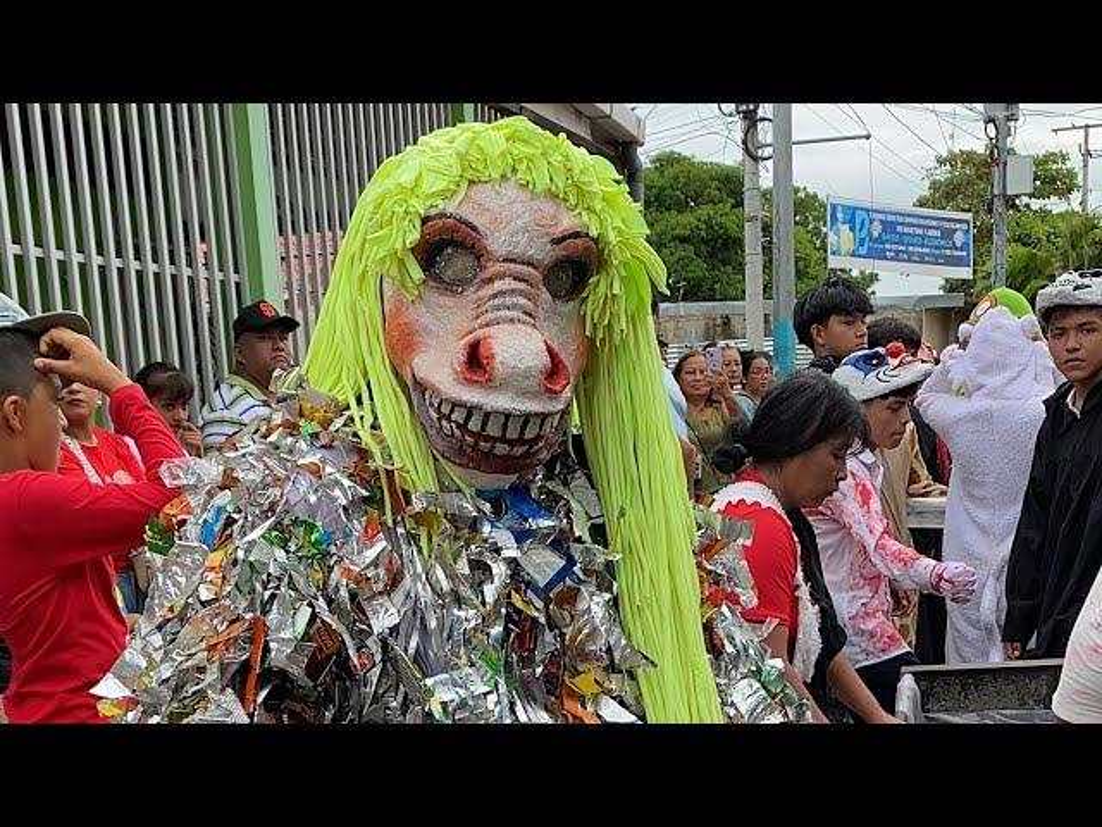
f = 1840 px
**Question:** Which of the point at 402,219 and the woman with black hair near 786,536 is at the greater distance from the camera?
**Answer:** The woman with black hair near 786,536.

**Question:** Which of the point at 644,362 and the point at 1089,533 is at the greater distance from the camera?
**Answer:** The point at 1089,533.

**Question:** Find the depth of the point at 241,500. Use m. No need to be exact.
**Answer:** 3.5 m.

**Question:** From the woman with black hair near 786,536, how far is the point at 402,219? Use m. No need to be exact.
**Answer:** 1.2 m.

